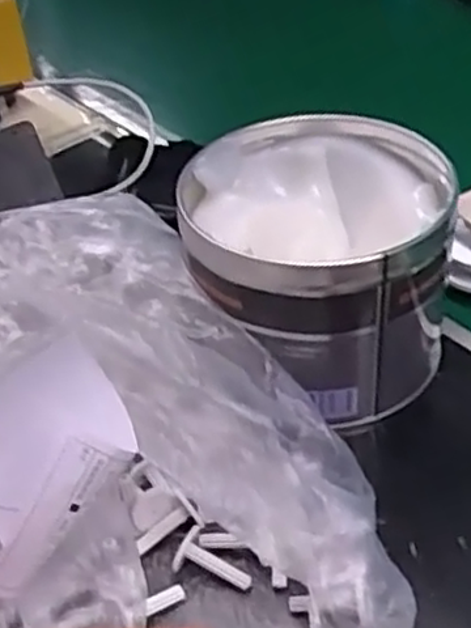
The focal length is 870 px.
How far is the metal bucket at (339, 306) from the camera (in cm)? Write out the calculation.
Endpoints: (337, 113), (337, 430)
True span ~ 16.0 cm
Apparent span = 430 - 113 = 317 px
Distance = focal length * true span / apparent span = 870 * 16.0 / 317 = 43.9 cm
